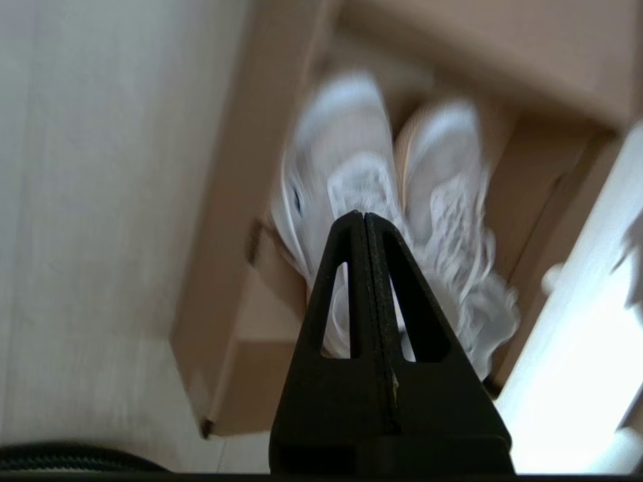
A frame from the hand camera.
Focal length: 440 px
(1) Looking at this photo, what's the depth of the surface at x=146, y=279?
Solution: 373 mm
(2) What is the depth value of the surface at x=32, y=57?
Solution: 282 mm
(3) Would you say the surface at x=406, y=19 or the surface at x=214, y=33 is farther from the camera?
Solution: the surface at x=214, y=33
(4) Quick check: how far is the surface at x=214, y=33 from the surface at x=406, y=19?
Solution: 141 mm
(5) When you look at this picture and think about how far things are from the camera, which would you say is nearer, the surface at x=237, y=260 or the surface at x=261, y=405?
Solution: the surface at x=237, y=260
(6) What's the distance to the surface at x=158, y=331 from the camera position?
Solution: 396 mm
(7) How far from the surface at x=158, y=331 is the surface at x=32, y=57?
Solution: 232 mm
